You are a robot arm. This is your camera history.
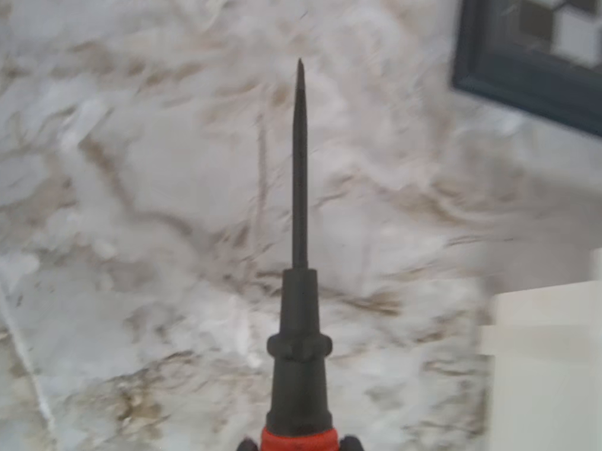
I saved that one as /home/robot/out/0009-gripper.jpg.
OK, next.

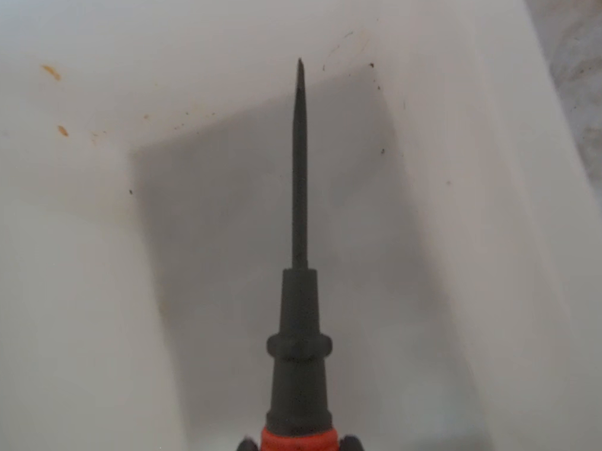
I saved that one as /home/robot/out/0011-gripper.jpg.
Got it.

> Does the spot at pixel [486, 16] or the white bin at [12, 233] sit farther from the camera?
The white bin at [12, 233]
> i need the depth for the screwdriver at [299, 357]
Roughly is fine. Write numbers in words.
Eight centimetres
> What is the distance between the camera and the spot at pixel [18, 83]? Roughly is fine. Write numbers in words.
Ten centimetres
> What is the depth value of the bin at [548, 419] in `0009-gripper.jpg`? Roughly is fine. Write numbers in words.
Seventeen centimetres
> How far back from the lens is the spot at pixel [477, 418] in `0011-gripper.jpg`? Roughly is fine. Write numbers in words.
Twelve centimetres
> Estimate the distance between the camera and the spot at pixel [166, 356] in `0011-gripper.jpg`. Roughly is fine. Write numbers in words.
Fourteen centimetres
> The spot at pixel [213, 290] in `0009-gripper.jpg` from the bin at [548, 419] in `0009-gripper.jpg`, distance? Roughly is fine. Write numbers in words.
Sixteen centimetres
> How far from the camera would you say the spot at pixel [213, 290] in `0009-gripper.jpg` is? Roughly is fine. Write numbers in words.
Nineteen centimetres
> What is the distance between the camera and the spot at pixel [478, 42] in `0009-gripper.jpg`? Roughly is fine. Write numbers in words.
Twenty-three centimetres
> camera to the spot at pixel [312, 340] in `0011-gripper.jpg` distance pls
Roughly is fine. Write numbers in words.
Eight centimetres
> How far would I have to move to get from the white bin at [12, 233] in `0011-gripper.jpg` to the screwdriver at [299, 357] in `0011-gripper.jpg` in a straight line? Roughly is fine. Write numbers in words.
Seven centimetres
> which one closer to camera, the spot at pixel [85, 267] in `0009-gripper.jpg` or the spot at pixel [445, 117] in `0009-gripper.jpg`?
The spot at pixel [85, 267] in `0009-gripper.jpg`
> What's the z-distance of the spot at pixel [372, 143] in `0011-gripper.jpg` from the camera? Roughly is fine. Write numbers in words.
Fourteen centimetres
